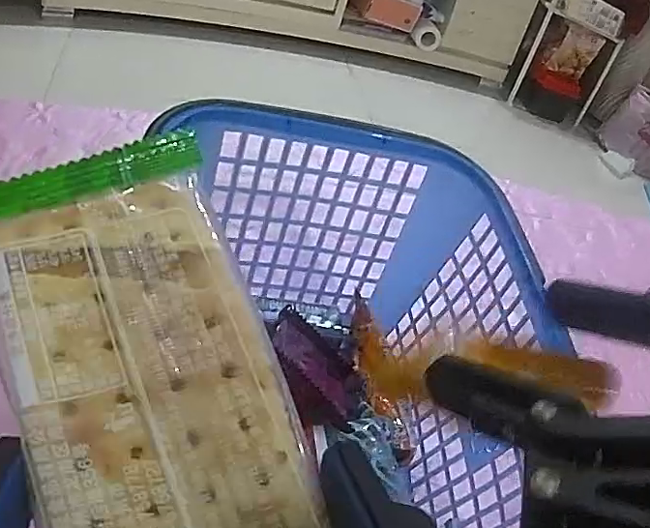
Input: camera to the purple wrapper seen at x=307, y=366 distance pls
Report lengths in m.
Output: 0.292m
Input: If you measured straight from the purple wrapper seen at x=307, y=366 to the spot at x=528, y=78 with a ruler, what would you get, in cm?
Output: 169.4cm
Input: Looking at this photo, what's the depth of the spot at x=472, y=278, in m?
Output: 0.293m
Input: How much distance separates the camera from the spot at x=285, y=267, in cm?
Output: 33.4cm
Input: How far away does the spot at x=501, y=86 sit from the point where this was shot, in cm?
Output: 178.7cm
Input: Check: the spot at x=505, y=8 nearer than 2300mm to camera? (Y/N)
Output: Y
